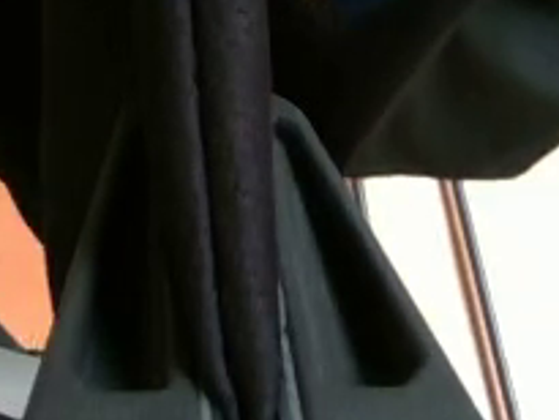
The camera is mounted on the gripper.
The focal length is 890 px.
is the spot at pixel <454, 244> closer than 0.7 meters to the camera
No

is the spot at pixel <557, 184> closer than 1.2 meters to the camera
No

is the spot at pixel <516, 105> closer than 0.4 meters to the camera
No

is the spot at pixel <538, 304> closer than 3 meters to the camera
Yes

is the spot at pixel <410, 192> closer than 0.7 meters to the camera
No

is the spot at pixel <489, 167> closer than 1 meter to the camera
Yes

